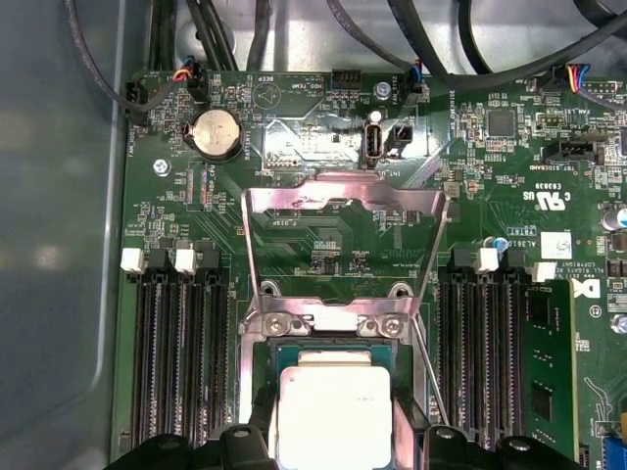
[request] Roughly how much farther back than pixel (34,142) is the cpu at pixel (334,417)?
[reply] 28 millimeters
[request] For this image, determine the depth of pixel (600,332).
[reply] 163 millimeters
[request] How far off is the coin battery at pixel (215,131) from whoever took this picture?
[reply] 164 millimeters
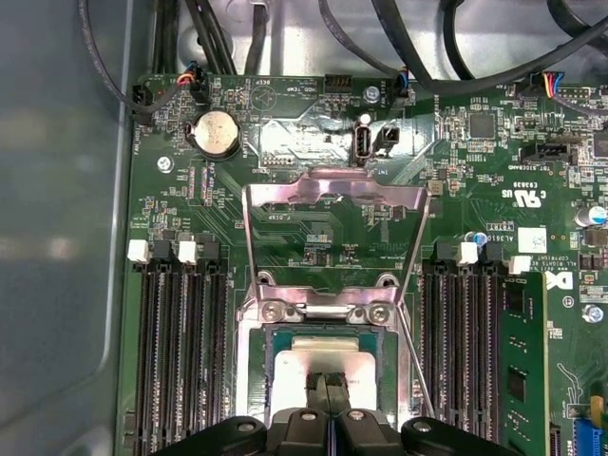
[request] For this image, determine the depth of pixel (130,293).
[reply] 168 millimeters
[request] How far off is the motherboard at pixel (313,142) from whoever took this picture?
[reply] 176 millimeters
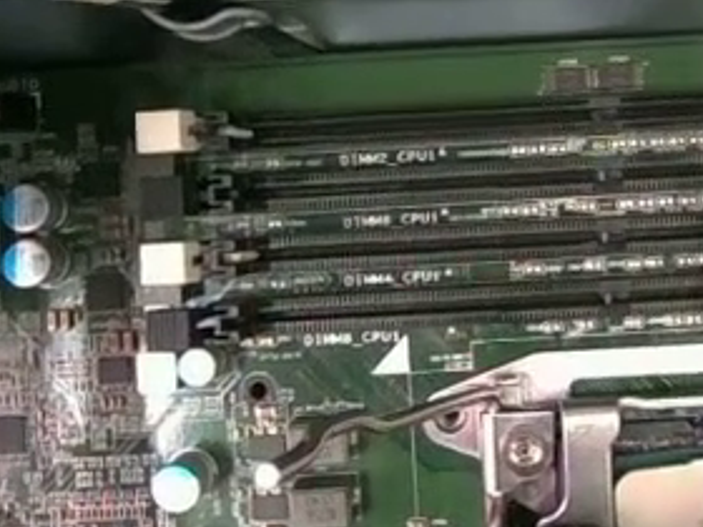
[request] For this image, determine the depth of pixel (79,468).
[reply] 182 millimeters
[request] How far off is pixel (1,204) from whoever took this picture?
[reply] 172 millimeters
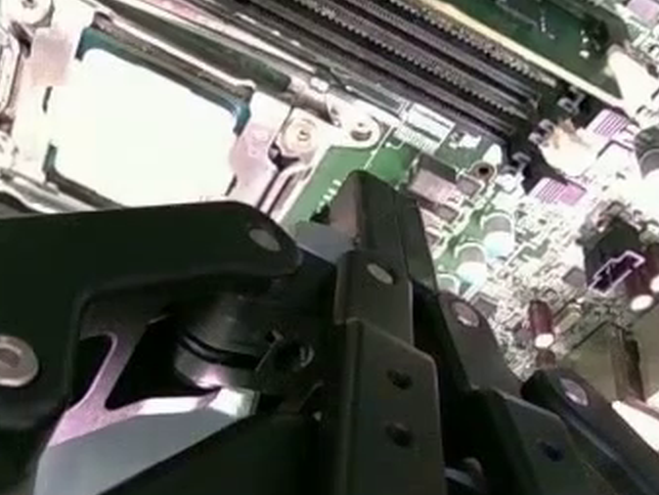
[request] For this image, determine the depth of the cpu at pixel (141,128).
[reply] 193 millimeters
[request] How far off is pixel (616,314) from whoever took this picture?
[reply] 223 millimeters
